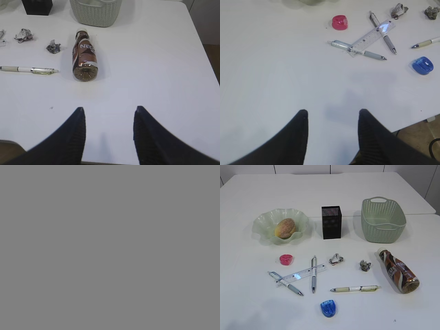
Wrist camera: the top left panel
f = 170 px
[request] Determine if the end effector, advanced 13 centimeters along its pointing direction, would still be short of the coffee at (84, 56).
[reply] yep
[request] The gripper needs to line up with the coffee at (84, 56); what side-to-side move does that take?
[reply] left: 5.0 centimeters
